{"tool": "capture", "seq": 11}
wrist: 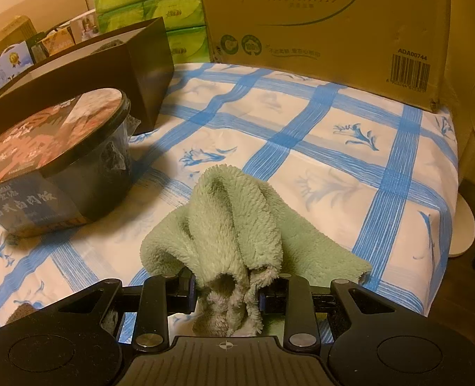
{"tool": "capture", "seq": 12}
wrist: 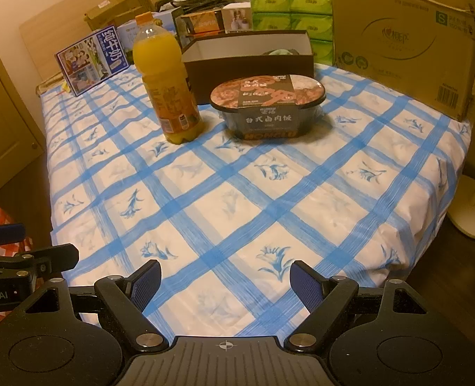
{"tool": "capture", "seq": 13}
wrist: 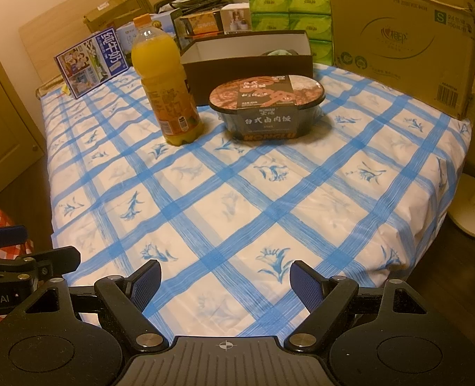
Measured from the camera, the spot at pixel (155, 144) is 54.5 centimetres away.
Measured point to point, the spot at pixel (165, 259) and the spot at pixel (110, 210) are 16.3 centimetres apart.
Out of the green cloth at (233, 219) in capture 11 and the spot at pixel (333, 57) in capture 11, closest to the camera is the green cloth at (233, 219) in capture 11.
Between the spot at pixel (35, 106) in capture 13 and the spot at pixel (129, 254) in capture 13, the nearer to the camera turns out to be the spot at pixel (129, 254) in capture 13.
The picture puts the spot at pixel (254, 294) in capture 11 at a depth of 10.0 centimetres.
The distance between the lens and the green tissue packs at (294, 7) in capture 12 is 62.6 centimetres.
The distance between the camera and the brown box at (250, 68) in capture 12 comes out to 52.3 centimetres.
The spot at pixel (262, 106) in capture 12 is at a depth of 42.0 centimetres.
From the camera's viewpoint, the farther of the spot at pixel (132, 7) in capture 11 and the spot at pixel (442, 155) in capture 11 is the spot at pixel (132, 7) in capture 11.
